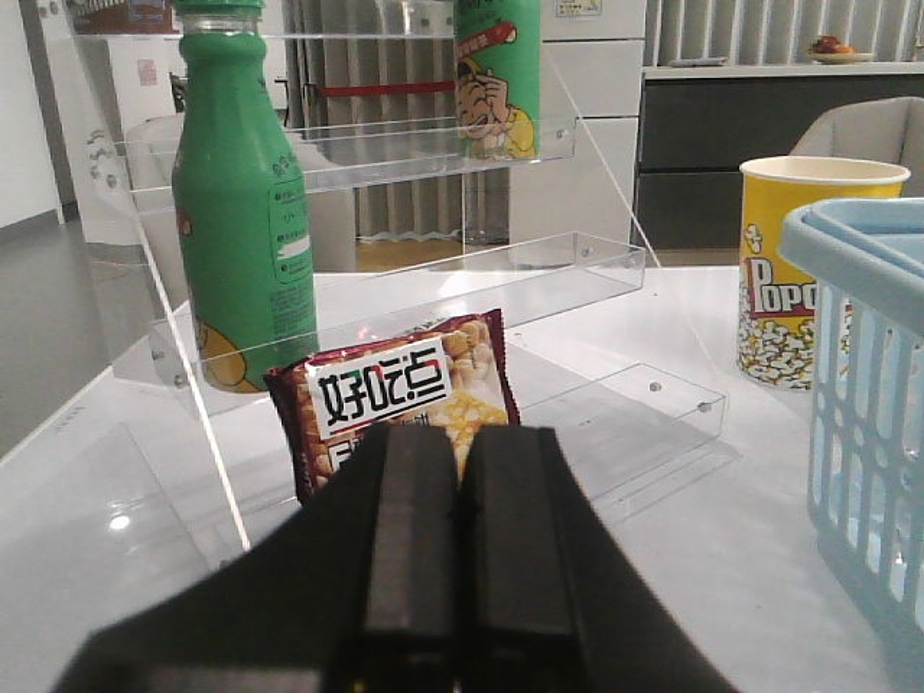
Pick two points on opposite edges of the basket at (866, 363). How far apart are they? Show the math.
Actual span: about 20.9 cm
Opposite edges: (852, 199), (852, 598)
Span in the image = 598 - 199 = 399 px
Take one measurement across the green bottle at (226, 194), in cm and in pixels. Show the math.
Actual span: about 6.5 cm
Opposite edges: (173, 202), (303, 184)
Span in the image = sqrt((303 - 173)^2 + (202 - 184)^2) = 131 px
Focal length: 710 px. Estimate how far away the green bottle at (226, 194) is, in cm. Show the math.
Distance = focal length * actual span / span in the image = 710 * 6.5 / 131 = 35.2 cm
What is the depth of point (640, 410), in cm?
56.7
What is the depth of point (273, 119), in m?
0.362
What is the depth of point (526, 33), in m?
0.514
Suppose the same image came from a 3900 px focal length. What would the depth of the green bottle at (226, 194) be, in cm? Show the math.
Distance = focal length * actual span / span in the image = 3900 * 6.5 / 131 = 193.5 cm
